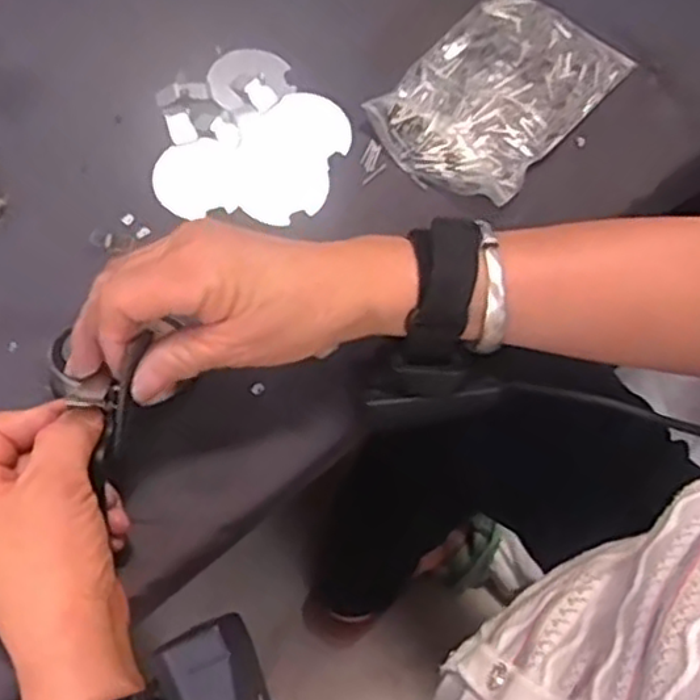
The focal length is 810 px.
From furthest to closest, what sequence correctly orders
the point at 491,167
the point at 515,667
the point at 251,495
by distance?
the point at 491,167 > the point at 251,495 > the point at 515,667

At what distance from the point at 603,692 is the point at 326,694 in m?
0.562

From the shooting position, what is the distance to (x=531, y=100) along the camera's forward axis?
501 millimetres

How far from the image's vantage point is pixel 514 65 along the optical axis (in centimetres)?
50.5

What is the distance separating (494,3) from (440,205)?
15.8 cm

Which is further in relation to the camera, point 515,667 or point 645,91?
point 645,91

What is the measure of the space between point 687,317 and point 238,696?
0.823 feet

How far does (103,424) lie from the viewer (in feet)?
1.163

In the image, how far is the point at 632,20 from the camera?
55.7 centimetres

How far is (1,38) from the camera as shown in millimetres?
524

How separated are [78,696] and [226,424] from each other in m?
0.161

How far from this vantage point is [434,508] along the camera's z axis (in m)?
0.702

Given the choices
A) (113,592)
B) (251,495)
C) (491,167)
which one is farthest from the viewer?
(491,167)

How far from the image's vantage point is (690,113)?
53.0 cm

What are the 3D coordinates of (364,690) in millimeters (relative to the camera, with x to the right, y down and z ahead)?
(14, 342, 802)

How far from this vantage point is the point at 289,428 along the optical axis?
0.420 metres

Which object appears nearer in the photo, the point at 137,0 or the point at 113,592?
the point at 113,592

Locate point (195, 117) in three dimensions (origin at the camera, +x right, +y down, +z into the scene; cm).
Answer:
(-9.5, -14.2, 49.9)

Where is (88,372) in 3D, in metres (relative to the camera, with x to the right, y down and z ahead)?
(-0.117, 0.010, 0.358)

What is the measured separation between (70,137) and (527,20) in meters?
0.296

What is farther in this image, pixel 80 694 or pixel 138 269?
pixel 138 269

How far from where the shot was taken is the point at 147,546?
38.7cm

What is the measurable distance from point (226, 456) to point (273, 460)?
0.024 meters
